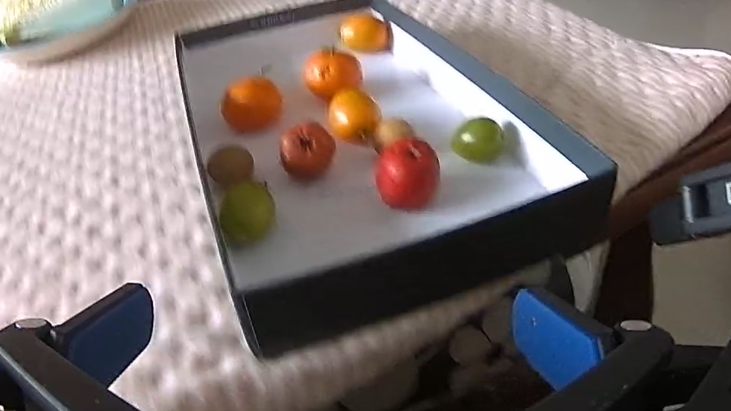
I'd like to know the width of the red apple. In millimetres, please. Around 33 mm across.
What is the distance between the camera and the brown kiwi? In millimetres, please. Somewhere near 303 mm.
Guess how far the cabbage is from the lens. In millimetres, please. It's roughly 537 mm from the lens.
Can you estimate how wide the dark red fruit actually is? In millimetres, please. Looks like 31 mm.
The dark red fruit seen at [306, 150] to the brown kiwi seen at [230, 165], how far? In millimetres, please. About 44 mm, straight-line.
